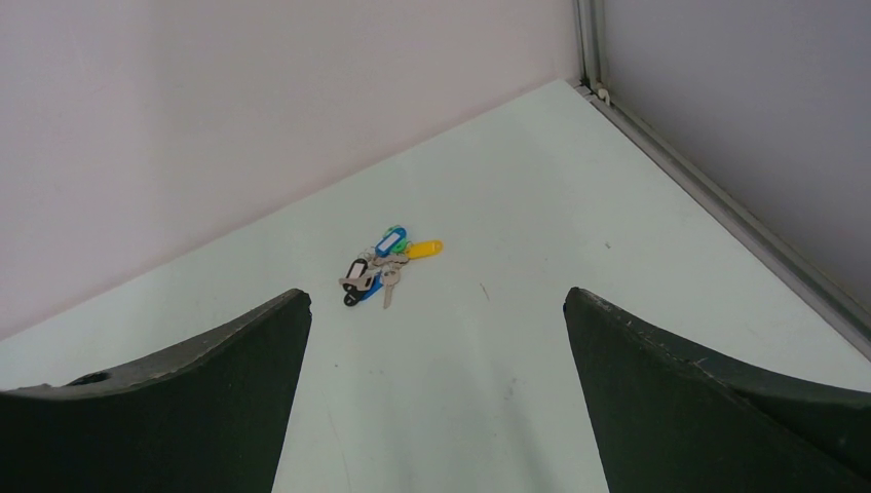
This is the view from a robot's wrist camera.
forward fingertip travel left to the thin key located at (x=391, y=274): 23.6 centimetres
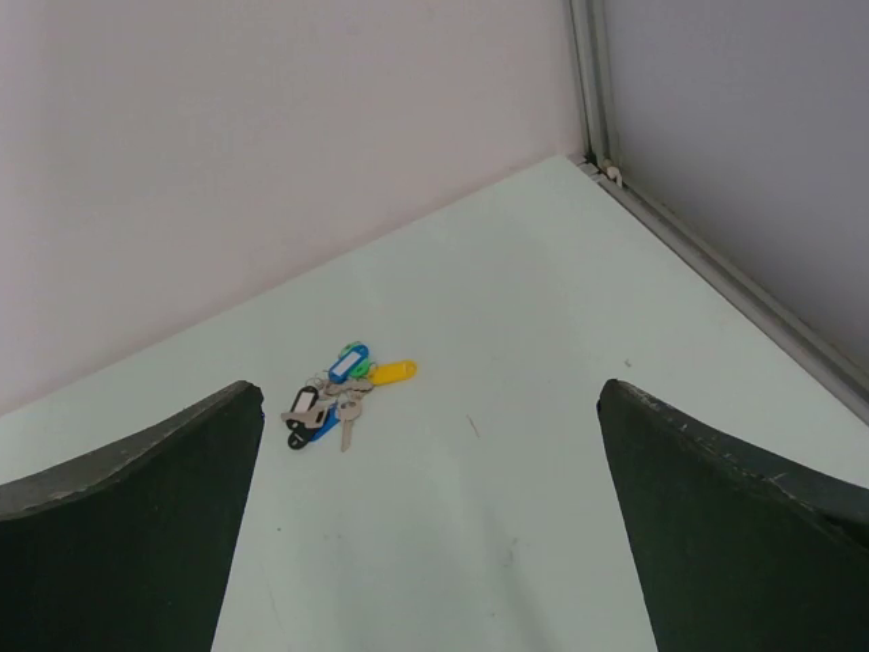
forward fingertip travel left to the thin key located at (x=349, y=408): 20.6 centimetres
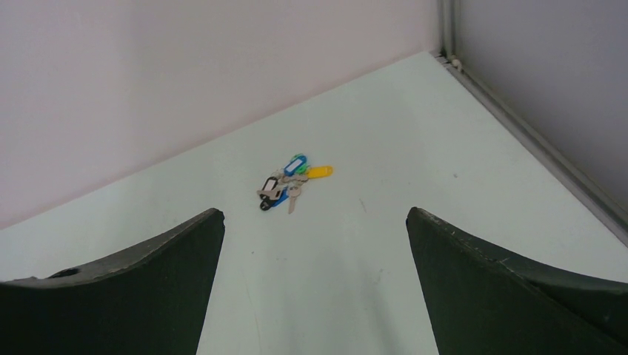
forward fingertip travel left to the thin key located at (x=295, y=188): 24.7 centimetres
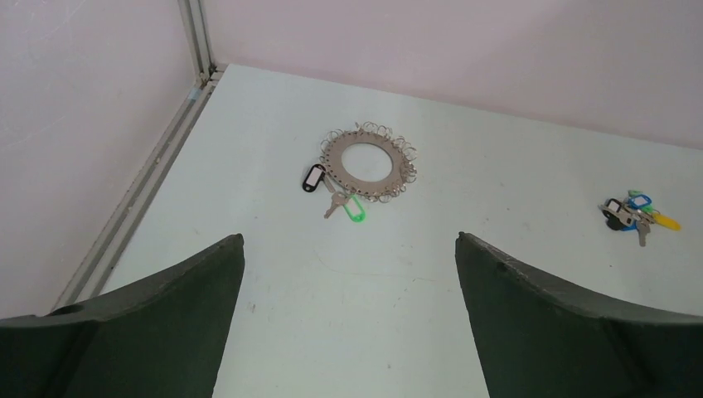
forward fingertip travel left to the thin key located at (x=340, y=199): 26.2 centimetres
